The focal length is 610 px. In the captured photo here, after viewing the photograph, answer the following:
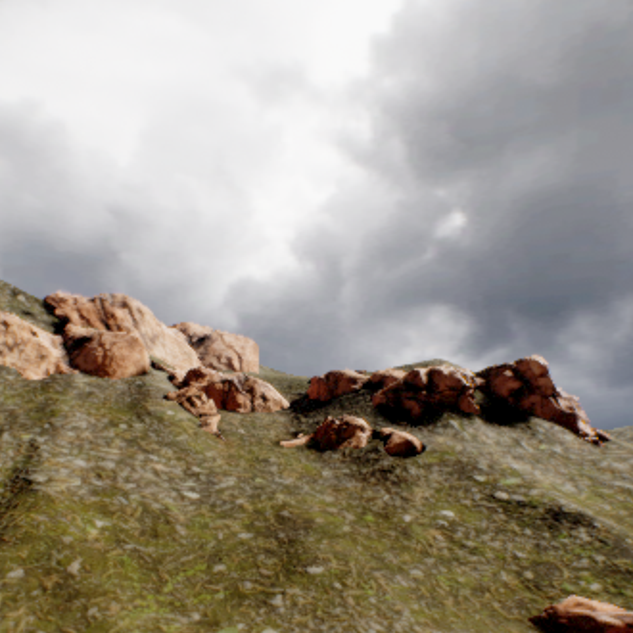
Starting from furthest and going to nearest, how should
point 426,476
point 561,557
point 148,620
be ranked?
1. point 426,476
2. point 561,557
3. point 148,620

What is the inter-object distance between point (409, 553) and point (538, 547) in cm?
950

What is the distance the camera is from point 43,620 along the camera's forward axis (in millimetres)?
29552

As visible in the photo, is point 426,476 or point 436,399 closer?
point 426,476

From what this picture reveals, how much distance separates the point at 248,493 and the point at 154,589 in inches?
636

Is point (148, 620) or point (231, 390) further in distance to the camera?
point (231, 390)

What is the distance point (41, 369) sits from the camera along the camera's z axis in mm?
68434

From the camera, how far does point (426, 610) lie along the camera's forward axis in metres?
33.8

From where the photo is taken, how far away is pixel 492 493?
166 feet

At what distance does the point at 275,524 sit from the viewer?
43901 millimetres

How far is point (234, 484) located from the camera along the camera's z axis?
2014 inches

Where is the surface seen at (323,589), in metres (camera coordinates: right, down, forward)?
(0.46, 16.60, 34.81)

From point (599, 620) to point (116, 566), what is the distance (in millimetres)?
28411

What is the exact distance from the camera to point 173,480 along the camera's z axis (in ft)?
164

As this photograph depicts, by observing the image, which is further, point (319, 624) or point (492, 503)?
point (492, 503)

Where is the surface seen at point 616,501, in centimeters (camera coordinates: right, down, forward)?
(2510, 1587, 5138)

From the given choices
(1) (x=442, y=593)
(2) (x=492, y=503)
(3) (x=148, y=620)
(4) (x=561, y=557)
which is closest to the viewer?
(3) (x=148, y=620)

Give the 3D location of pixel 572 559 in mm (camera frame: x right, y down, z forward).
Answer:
(17708, 16984, 41429)

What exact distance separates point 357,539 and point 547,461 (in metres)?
26.0

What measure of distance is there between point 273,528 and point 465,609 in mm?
14907

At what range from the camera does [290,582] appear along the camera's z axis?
3563cm

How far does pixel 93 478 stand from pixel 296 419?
29647mm

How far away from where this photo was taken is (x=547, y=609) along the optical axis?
116ft
